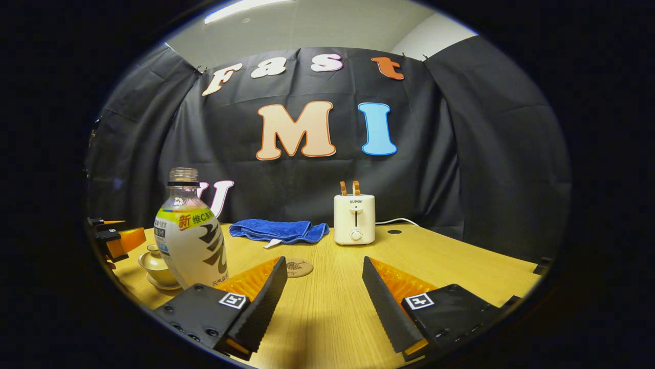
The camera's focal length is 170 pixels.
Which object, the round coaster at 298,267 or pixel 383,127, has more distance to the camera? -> Pixel 383,127.
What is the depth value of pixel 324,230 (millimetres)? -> Approx. 663 mm.
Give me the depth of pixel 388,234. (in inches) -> Approx. 23.1 in.
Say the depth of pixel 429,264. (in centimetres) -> Approx. 30.0 cm.
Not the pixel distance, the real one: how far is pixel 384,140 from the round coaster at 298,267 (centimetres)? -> Approx. 71.0 cm.
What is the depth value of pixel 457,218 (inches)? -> Approx. 29.5 in.
